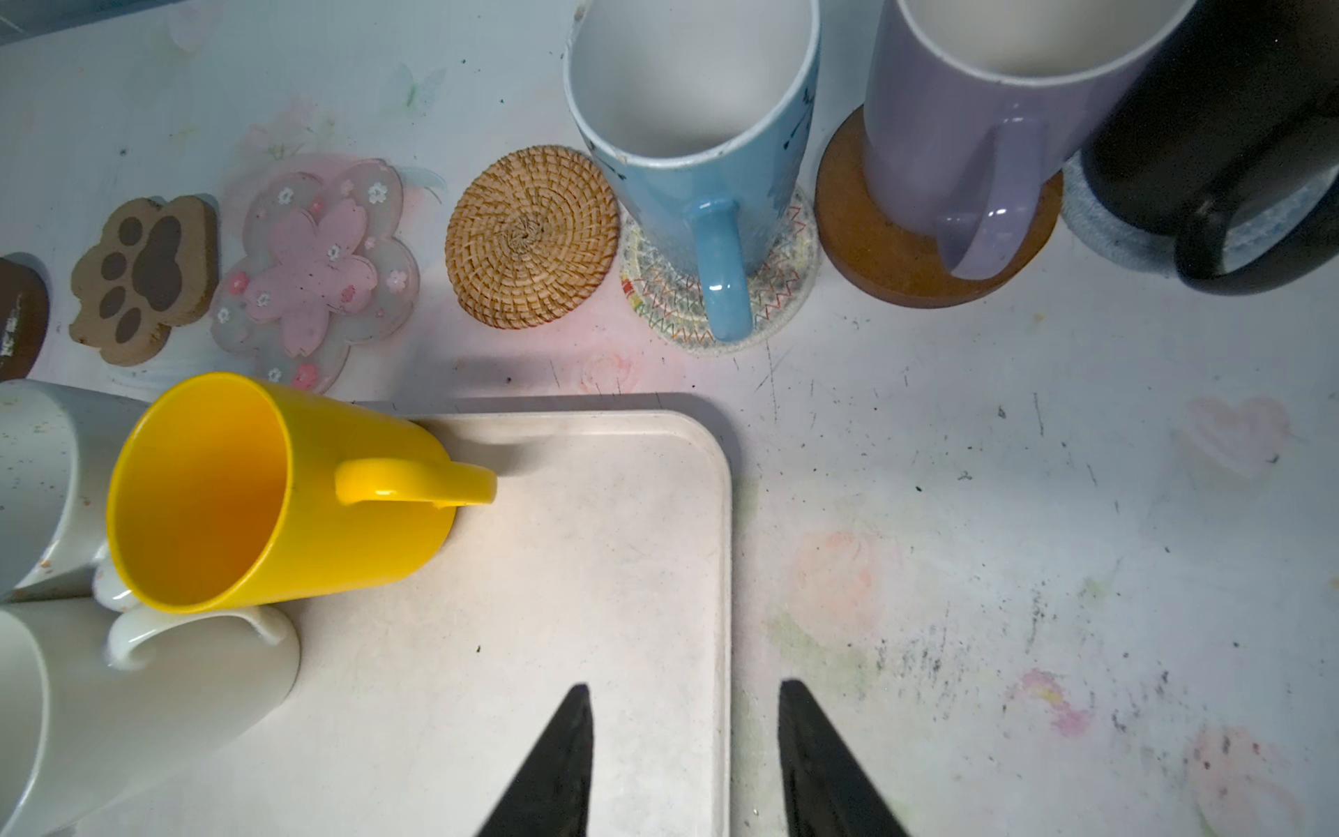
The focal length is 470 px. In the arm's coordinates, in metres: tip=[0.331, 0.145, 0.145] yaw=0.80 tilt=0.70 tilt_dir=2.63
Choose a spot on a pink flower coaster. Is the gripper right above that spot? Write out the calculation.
Pink flower coaster: at (320, 278)
Going straight down, the gripper lands at: (734, 616)
Gap right in the picture ≈ -0.269 m
Gap up in the picture ≈ 0.185 m
Picture right, in the arm's axes = (cos(yaw), sin(yaw)) = (cos(0.80), sin(0.80)) = (0.697, 0.717)
Picture up, in the arm's axes = (-sin(yaw), cos(yaw)) = (-0.717, 0.697)
Move = gap right * picture right + gap up * picture up = -0.269 * (0.697, 0.717) + 0.185 * (-0.717, 0.697) = (-0.320, -0.064) m
Goal = tip + move = (0.331, 0.145) + (-0.320, -0.064) = (0.011, 0.081) m
Distance to move = sqrt((-0.320)^2 + (-0.064)^2) = 0.326 m
Lined up (within 0.02 m)? 0.326 >= 0.02, so no
